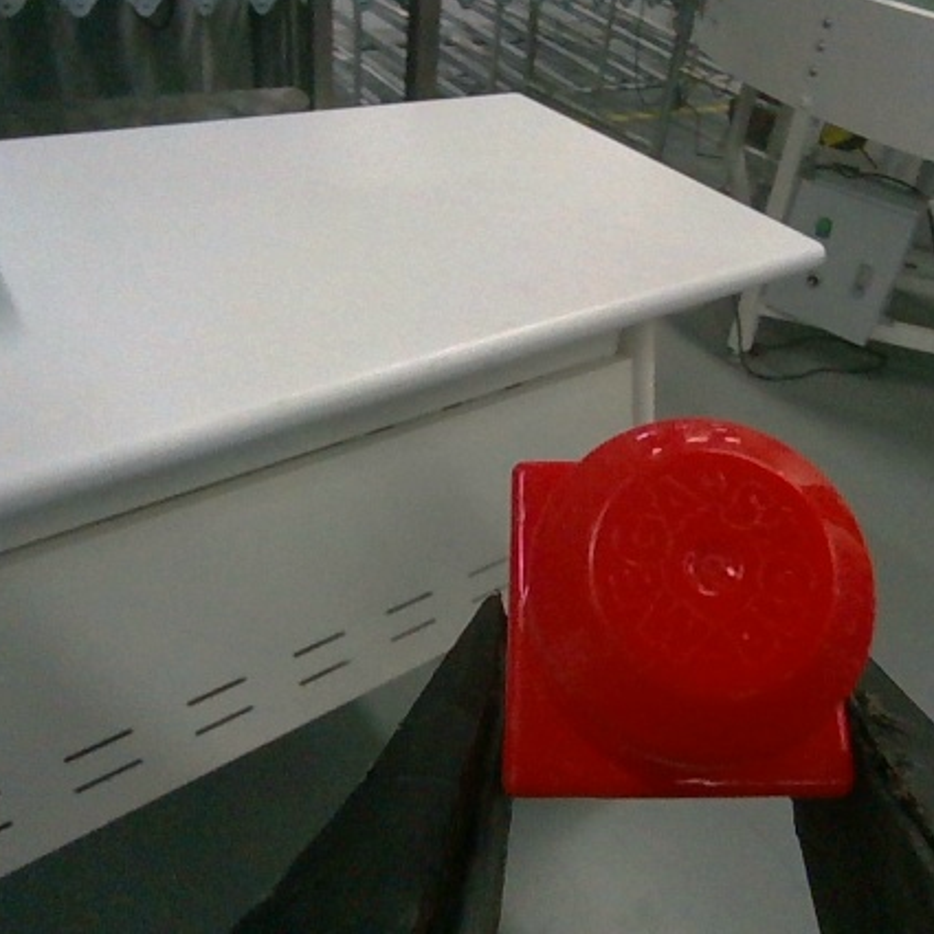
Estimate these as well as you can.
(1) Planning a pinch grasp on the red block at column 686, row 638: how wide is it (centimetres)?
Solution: 3.2cm
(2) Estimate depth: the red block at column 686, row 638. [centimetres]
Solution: 6.8cm
